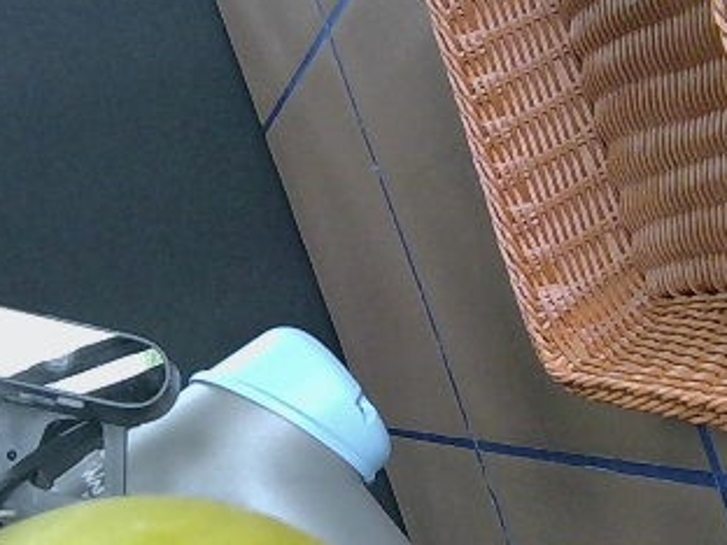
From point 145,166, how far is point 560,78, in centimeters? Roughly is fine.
89 centimeters

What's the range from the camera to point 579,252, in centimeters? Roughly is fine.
58 centimeters

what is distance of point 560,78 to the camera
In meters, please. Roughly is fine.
0.57 meters

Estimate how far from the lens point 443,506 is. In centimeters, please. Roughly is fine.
116 centimeters

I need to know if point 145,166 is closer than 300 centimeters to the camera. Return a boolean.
true

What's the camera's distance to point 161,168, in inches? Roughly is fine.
54 inches

